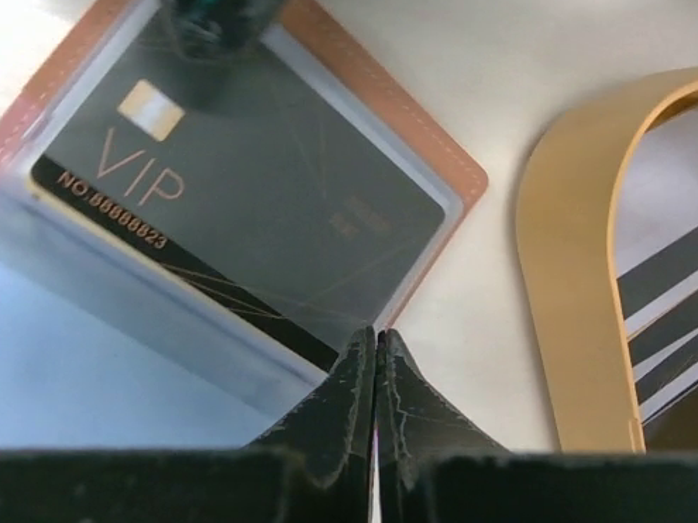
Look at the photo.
How much is the width of the dark card at (x=262, y=199)?
A. 5.5 cm
B. 8.9 cm
-> A
Can you estimate how long the dark card at (x=262, y=199) is?
A. 18.1 cm
B. 12.5 cm
C. 8.6 cm
D. 6.0 cm
-> C
